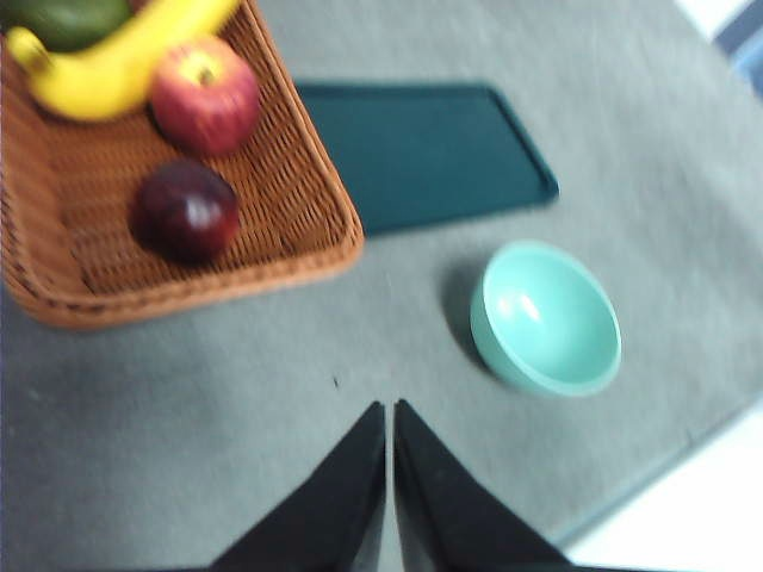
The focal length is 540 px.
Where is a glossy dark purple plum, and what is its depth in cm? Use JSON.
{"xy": [185, 211], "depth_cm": 30.8}
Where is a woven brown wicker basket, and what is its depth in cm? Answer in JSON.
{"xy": [304, 192], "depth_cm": 37.7}
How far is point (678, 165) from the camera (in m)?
0.69
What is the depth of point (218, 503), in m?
0.30
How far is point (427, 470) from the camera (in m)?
0.09
